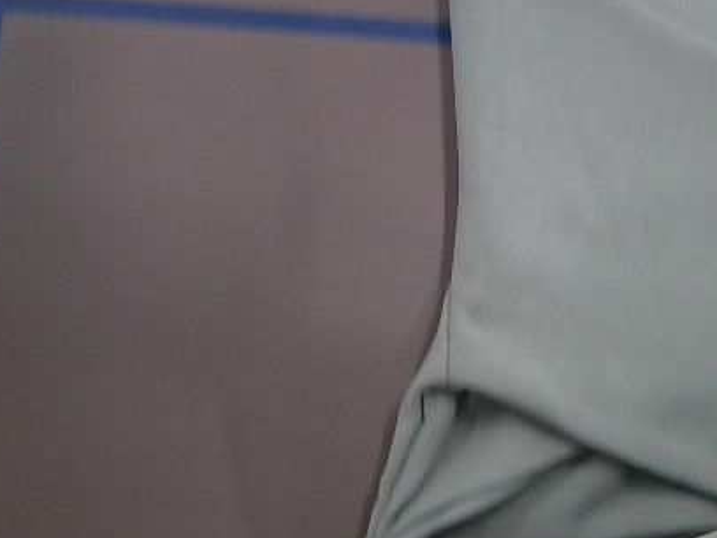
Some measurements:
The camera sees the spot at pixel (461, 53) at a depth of 35.0 cm.
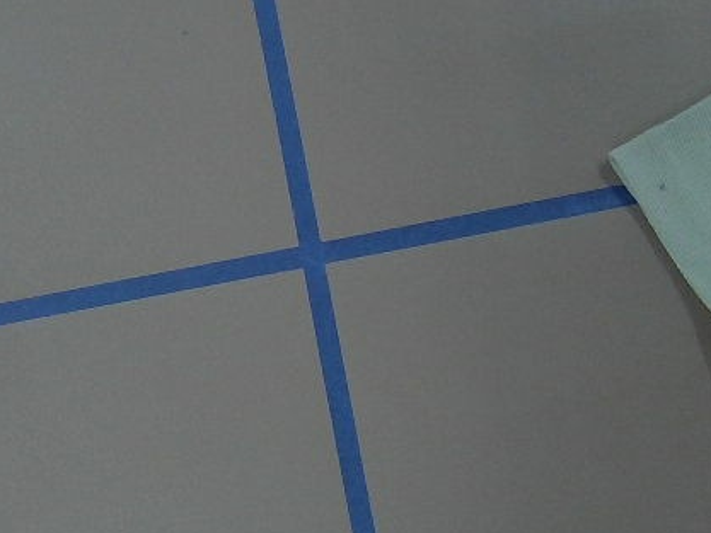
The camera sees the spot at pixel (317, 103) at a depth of 36.4 cm.
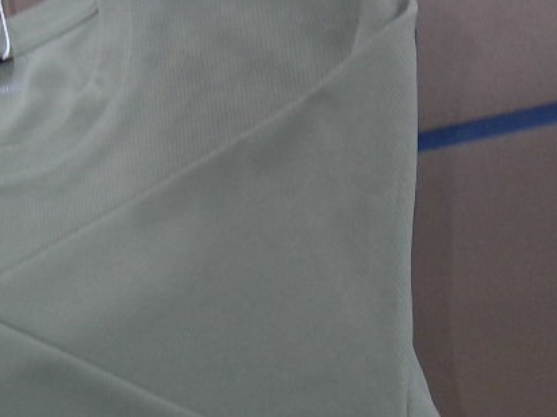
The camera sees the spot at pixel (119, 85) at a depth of 35.4 cm.
